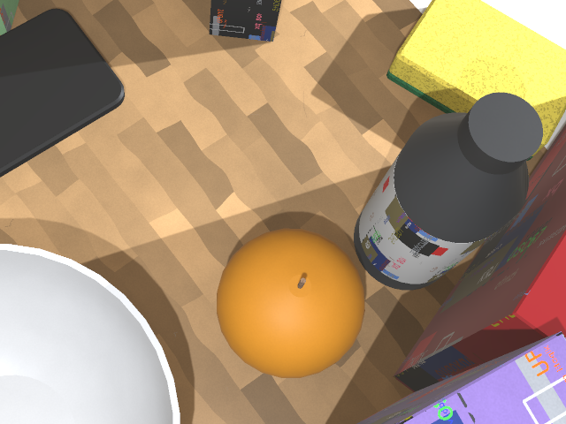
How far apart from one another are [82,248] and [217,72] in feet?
0.43

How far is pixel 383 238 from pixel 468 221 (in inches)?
2.59

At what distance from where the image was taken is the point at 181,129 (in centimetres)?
46.0

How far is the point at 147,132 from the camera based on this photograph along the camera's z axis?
457 millimetres

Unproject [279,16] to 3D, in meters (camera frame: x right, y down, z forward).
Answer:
(-0.002, -0.122, 0.493)

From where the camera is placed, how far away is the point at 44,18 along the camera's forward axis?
464 millimetres

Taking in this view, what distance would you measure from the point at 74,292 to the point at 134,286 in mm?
51

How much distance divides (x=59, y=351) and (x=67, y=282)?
0.05 meters

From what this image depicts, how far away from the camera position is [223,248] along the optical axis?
0.44 metres

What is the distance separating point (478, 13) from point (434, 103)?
60 millimetres

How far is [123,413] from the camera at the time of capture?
0.39m

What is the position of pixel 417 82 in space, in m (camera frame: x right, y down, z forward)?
(0.080, -0.077, 0.473)

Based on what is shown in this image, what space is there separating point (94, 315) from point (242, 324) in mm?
74

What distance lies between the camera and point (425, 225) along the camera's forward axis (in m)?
0.35

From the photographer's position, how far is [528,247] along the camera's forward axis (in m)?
0.33

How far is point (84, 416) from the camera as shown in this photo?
1.300 feet

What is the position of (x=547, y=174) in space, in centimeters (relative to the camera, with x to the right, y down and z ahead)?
(13.8, -2.0, 41.6)

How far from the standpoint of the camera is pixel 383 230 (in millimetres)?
394
